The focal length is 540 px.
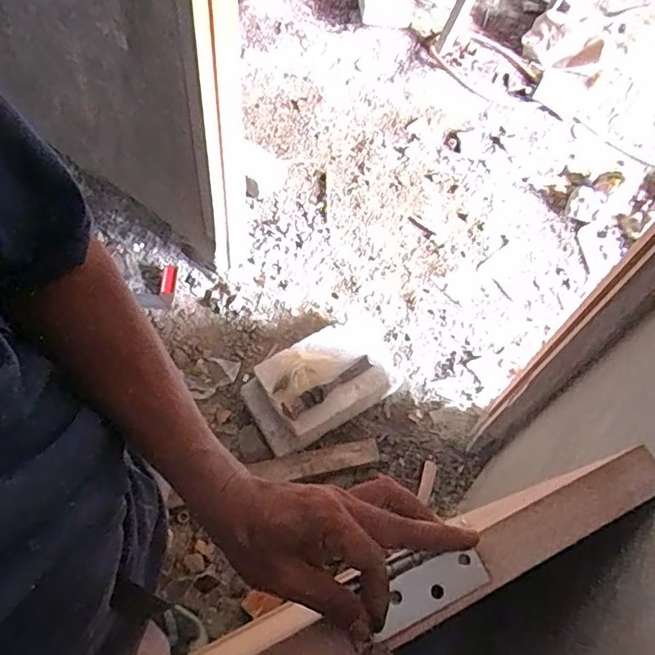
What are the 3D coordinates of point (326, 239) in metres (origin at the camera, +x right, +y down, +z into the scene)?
(-0.005, -0.269, 1.610)

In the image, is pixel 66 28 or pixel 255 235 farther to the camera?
pixel 255 235

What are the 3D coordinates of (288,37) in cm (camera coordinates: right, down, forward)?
(-13.9, -103.9, 185.8)

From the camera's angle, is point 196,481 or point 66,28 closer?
point 196,481

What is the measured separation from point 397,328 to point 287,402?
0.437 meters

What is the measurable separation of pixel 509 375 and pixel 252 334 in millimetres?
686

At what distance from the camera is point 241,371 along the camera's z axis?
1.398 metres

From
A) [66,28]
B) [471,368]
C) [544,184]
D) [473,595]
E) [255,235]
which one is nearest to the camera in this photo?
[473,595]

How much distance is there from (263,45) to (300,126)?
33.2 centimetres

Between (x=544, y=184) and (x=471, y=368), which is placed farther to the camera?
(x=544, y=184)

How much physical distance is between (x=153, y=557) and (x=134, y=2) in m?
0.955

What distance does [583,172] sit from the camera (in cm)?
180.6

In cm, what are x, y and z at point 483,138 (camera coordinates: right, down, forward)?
(54.1, -65.5, 183.1)

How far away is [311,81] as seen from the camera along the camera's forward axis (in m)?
1.929

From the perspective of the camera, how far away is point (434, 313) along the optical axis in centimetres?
152.5

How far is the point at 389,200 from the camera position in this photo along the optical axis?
1706mm

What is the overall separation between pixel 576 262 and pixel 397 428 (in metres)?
0.772

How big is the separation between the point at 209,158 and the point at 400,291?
0.672 metres

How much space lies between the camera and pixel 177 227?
147.9cm

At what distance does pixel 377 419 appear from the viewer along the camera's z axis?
1.381 meters

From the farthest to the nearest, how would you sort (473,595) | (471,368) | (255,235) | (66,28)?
(255,235), (471,368), (66,28), (473,595)

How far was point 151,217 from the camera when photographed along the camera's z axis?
1.508 metres

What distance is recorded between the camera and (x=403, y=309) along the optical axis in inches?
60.15
